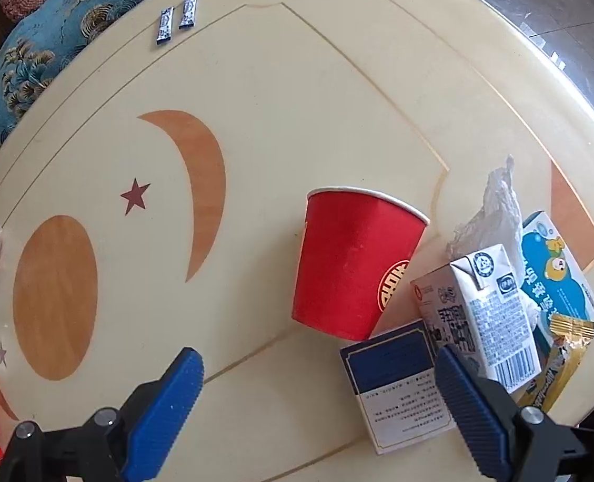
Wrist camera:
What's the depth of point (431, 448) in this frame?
Roughly 7.6 inches
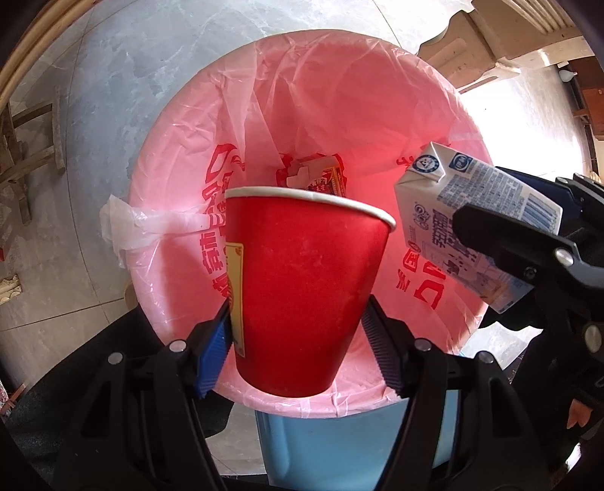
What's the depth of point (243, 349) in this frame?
Roughly 3.6 inches
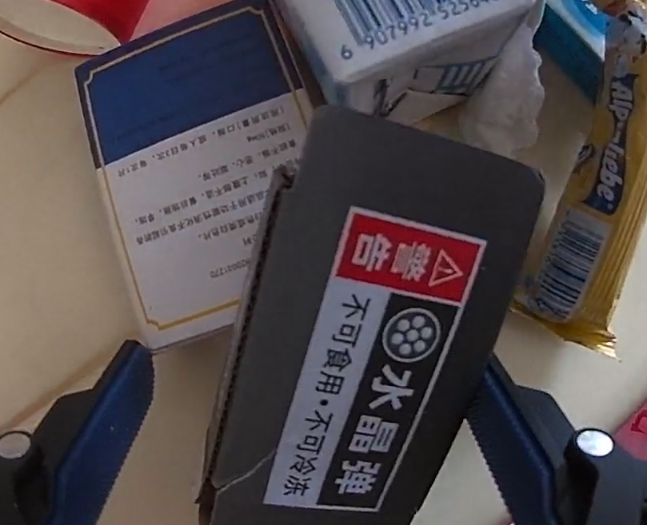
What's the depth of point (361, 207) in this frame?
Roughly 3.4 inches
